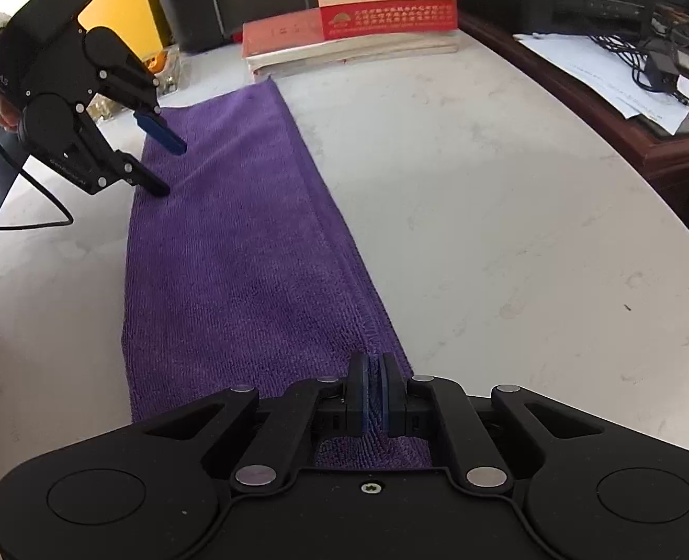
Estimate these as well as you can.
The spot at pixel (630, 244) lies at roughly 221 mm from the camera.
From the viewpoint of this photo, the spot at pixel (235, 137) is 336 mm away.
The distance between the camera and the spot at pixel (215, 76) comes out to 454 mm.
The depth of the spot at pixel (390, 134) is 318 mm.
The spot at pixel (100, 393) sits 200 mm from the camera.
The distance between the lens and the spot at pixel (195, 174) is 310 mm.
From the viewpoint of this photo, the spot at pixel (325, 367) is 193 mm away.
